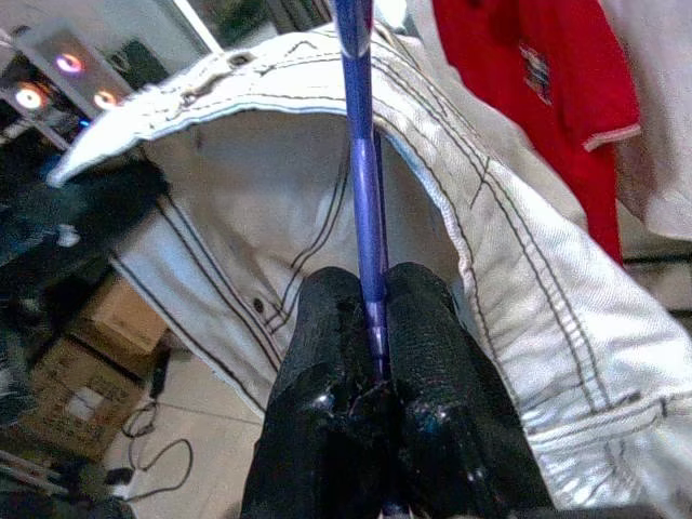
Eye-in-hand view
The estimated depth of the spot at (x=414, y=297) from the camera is 0.075 m.
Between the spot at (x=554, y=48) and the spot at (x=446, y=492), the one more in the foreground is the spot at (x=446, y=492).
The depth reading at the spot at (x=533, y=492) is 0.054 m.
